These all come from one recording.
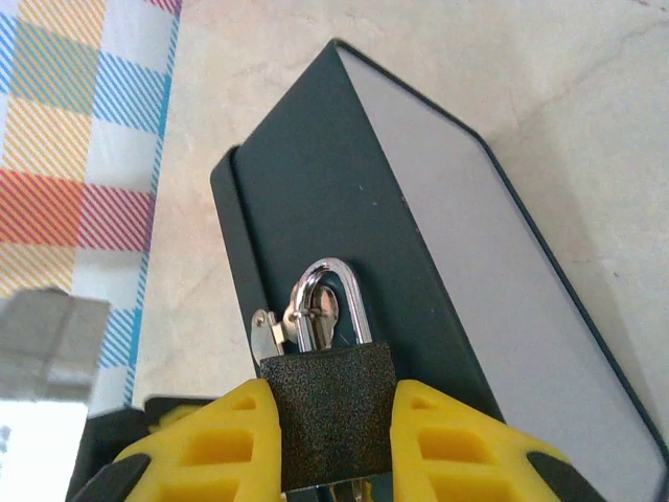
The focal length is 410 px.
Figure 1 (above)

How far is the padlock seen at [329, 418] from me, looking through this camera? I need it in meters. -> 0.083 m
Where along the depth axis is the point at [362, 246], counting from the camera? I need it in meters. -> 0.115 m
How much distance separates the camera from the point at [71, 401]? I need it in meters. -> 0.088 m
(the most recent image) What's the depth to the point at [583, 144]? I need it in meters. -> 0.189 m
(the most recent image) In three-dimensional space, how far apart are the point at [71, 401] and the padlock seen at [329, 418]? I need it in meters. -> 0.056 m
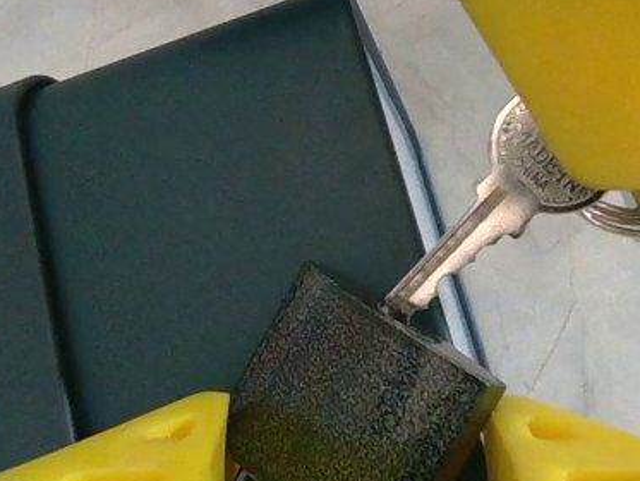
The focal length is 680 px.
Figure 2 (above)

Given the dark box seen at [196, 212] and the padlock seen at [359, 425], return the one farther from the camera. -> the dark box
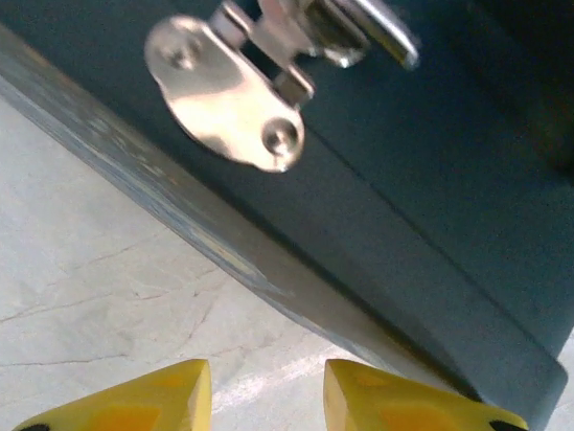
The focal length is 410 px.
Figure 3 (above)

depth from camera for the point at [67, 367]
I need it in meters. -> 0.161 m
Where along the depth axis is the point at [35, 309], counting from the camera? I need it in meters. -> 0.156 m
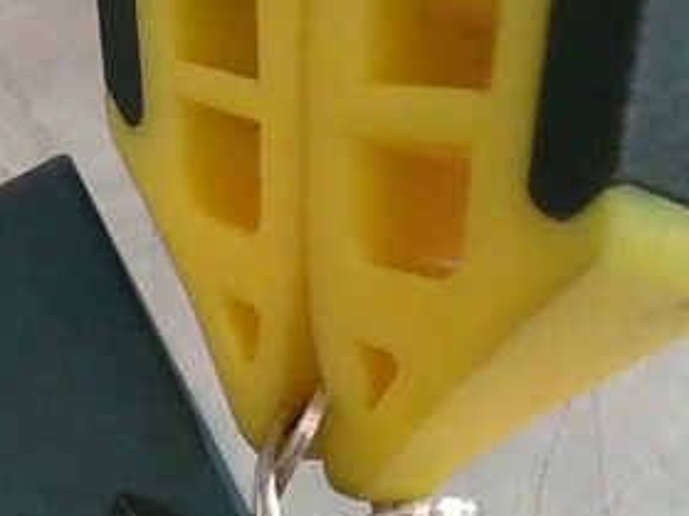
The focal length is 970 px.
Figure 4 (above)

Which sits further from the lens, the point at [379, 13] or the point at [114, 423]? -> the point at [114, 423]
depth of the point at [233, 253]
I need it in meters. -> 0.087 m
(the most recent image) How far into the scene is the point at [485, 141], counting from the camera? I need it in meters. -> 0.068 m
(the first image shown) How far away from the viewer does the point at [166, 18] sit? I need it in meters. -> 0.587 m
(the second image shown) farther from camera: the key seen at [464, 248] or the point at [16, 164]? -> the point at [16, 164]
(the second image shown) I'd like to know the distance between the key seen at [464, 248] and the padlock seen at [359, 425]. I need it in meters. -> 0.026 m
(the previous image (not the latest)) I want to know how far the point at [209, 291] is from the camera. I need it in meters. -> 0.181 m
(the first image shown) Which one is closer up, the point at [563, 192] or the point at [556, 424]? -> the point at [556, 424]
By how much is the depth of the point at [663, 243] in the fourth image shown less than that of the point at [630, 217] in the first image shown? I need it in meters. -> 0.108 m
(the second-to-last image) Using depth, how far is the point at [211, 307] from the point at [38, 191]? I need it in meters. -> 0.086 m
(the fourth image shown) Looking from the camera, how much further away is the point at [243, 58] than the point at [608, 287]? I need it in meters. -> 0.020 m
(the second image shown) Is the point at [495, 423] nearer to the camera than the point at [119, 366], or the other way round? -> the point at [495, 423]
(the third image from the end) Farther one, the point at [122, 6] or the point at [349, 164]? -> the point at [122, 6]
